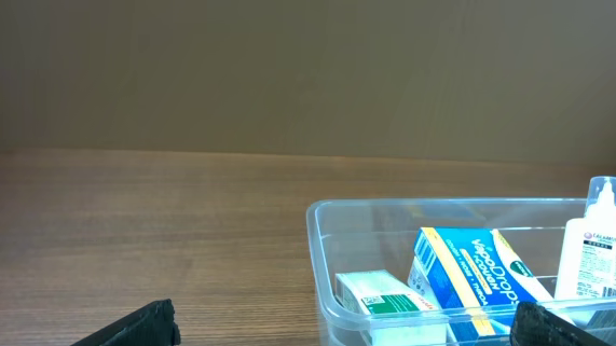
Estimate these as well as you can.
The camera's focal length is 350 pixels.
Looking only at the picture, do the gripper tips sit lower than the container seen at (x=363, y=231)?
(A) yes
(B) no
(A) yes
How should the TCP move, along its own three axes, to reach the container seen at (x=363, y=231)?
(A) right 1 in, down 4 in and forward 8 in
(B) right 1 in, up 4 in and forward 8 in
(A) right 1 in, down 4 in and forward 8 in
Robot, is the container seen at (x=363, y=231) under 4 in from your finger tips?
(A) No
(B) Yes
(A) No
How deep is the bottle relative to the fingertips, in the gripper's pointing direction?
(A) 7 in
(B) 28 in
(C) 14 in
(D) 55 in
(A) 7 in
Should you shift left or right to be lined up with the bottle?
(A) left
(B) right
(B) right
